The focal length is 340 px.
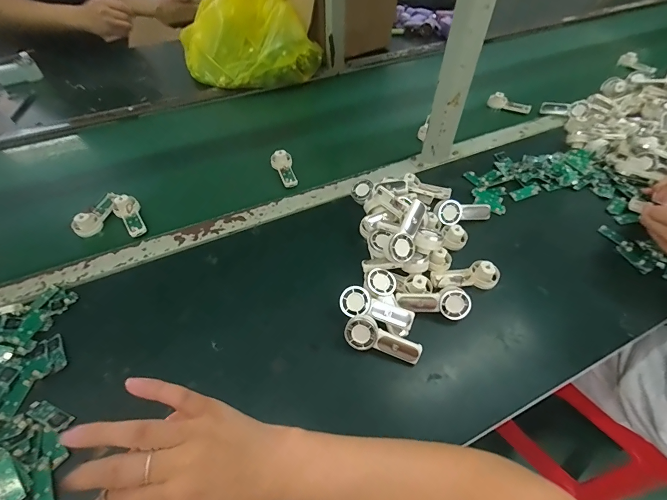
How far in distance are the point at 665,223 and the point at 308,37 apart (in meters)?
0.799

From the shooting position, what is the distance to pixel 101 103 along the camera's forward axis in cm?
82.6

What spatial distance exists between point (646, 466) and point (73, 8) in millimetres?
1871

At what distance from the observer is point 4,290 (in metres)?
0.476

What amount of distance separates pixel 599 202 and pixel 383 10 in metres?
0.703

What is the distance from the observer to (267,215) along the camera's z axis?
580 mm

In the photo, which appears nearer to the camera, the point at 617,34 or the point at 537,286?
the point at 537,286

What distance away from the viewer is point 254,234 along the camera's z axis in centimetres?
55.1

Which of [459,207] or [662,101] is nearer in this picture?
[459,207]

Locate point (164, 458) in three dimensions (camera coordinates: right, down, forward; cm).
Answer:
(-10.8, 13.3, 21.7)

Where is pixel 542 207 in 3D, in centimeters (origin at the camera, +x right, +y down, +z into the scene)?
(35.7, -7.2, 58.5)

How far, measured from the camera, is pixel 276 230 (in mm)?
558

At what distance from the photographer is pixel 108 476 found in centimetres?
21.2

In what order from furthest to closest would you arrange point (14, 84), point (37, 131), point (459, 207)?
point (14, 84), point (37, 131), point (459, 207)

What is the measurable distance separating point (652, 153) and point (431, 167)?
0.393 metres

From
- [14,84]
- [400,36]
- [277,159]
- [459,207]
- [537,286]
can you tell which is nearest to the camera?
[537,286]

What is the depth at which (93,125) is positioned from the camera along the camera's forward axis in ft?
2.514

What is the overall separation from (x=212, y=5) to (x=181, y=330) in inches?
30.63

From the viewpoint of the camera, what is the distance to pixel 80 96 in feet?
2.878

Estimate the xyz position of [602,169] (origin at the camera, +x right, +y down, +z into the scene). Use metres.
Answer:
(0.491, -0.147, 0.624)

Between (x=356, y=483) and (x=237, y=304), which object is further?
(x=237, y=304)

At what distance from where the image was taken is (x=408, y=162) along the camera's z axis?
2.184 feet

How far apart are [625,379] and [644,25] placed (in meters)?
1.211
